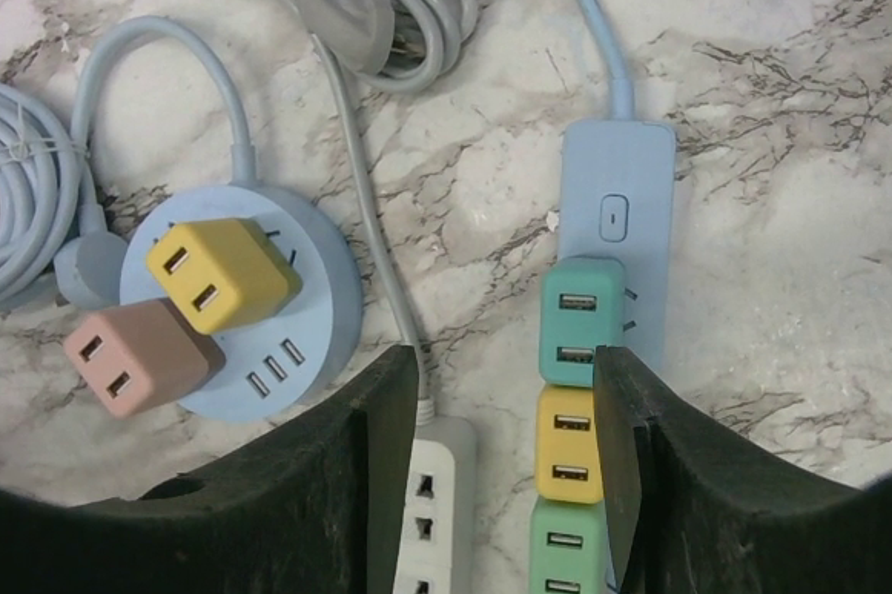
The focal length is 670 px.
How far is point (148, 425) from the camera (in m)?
0.345
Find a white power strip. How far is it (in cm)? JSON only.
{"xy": [435, 557], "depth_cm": 29.0}
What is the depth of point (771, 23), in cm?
27.0
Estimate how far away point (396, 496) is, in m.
0.124
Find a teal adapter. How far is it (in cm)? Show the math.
Position in the image: (584, 280)
Edges: (579, 385), (583, 258)
Size in pixels = sqrt((583 - 579)**2 + (385 - 258)**2) = 127 px
Real size ~ 4.3 cm
Distance = focal length * real size / size in pixels = 670 * 4.3 / 127 = 22.7 cm
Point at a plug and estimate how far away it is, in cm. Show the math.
Position in the image: (227, 280)
Edges: (177, 305), (266, 237)
Size in pixels = sqrt((266 - 177)**2 + (305 - 237)**2) = 112 px
Real size ~ 4.5 cm
Distance = focal length * real size / size in pixels = 670 * 4.5 / 112 = 26.9 cm
